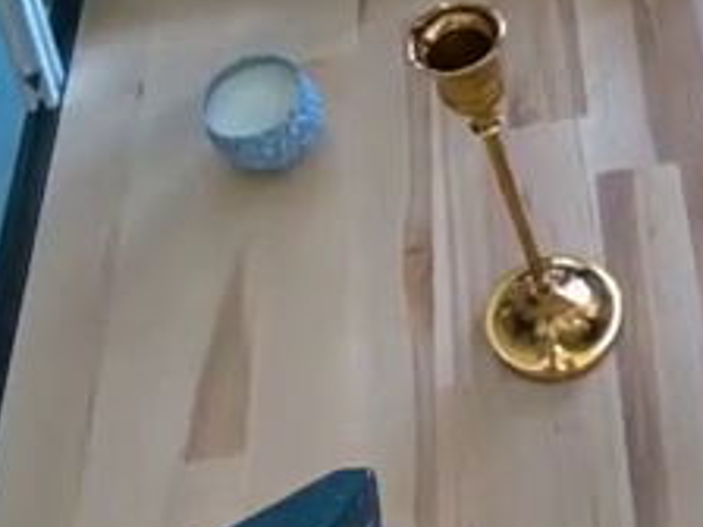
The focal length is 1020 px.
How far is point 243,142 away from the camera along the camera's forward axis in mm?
579

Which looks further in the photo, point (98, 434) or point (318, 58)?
point (318, 58)

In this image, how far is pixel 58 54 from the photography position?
698 millimetres

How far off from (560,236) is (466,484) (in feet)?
0.455

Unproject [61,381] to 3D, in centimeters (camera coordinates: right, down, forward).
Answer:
(-14.4, 6.2, 57.2)

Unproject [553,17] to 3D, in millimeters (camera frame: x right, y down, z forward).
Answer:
(119, -145, 598)

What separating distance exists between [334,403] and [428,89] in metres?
0.197

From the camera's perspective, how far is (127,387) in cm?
55.6

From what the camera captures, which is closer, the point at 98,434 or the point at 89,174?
the point at 98,434

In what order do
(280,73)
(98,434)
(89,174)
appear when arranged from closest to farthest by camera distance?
(98,434) < (280,73) < (89,174)

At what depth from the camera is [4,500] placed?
54.3cm

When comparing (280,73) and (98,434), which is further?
(280,73)

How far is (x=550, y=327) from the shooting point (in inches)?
18.93

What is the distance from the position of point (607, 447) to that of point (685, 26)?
25.9 centimetres

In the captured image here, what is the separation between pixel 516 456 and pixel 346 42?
0.294 metres

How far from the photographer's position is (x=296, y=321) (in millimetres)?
542

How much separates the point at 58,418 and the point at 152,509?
0.261 ft

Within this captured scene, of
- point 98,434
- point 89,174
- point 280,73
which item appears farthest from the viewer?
point 89,174

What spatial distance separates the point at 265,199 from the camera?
593 millimetres

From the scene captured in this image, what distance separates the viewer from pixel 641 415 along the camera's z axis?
0.450 metres

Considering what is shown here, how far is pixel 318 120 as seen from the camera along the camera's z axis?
1.956ft

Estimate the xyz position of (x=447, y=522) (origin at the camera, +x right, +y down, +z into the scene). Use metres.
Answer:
(0.043, 0.117, 0.457)
